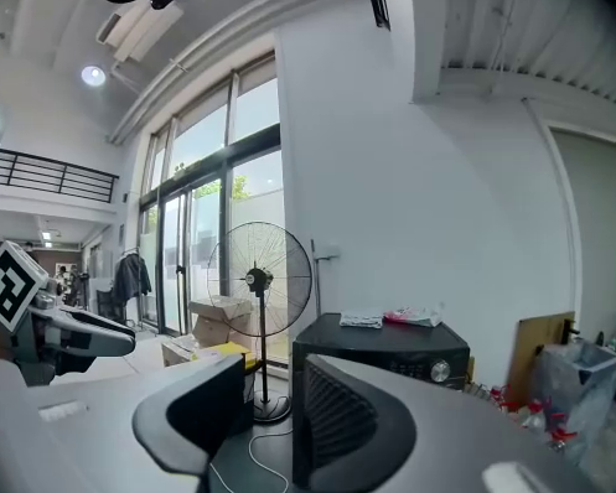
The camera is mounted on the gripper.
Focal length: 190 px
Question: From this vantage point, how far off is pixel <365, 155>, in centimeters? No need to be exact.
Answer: Approximately 134 centimeters.

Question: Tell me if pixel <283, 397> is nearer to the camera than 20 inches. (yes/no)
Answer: No.

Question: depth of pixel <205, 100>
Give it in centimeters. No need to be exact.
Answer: Approximately 274 centimeters.

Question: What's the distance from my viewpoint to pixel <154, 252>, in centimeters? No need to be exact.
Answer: Approximately 266 centimeters.

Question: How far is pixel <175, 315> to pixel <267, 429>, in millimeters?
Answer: Approximately 2322 millimeters.

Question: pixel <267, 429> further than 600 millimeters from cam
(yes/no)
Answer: Yes.

